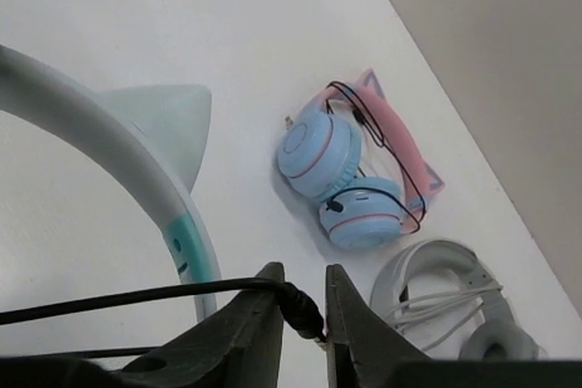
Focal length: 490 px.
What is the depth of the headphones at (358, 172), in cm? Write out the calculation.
True size ≈ 15.4 cm
Opposite edges: (313, 101), (398, 236)
Size in pixels = √((398 - 313)² + (236 - 101)²) = 160 px
Distance from the camera = focal length · true size / size in pixels = 490 · 15.4 / 160 = 47.2 cm
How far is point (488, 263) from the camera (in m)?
0.652
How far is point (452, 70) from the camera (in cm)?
70.0
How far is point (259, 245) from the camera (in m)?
0.445
